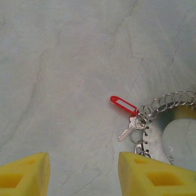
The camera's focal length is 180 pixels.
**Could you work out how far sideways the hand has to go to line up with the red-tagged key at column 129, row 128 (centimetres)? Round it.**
7 cm right

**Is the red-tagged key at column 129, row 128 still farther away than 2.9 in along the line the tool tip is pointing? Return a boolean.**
true

